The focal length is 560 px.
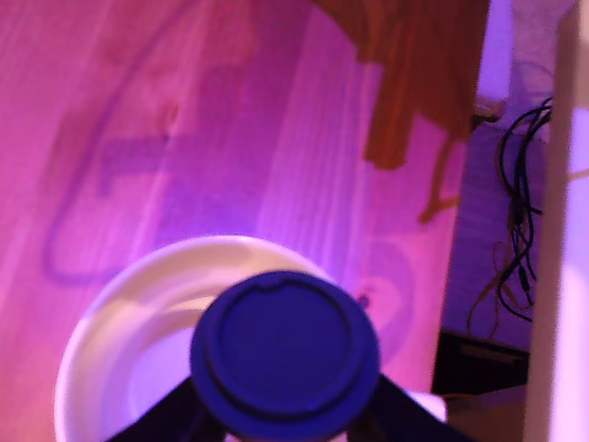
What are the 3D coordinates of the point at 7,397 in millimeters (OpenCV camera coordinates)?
(-109, 67, 205)

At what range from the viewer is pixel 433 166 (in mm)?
270

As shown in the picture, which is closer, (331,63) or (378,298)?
(378,298)

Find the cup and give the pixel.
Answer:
[111,364]

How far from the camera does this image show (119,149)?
0.805ft

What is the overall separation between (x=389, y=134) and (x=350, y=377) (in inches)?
8.01

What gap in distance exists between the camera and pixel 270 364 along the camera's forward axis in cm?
8.5

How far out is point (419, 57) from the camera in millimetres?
289

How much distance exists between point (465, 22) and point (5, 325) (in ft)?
0.86

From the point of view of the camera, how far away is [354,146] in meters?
0.27

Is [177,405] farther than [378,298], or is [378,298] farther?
[378,298]

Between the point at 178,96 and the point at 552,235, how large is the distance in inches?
7.25

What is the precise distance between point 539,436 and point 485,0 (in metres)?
0.22

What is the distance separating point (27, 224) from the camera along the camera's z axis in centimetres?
22.7

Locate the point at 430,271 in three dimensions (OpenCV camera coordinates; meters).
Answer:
(0.060, 0.023, 0.252)

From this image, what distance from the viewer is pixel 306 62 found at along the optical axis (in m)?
0.28

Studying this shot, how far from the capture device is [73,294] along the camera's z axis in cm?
22.1

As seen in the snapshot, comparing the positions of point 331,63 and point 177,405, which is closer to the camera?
point 177,405
